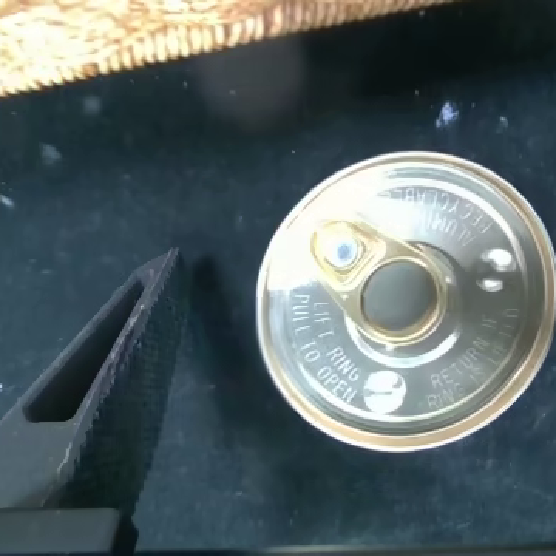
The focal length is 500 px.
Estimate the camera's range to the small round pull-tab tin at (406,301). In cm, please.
10.0

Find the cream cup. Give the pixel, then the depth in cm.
not in the image

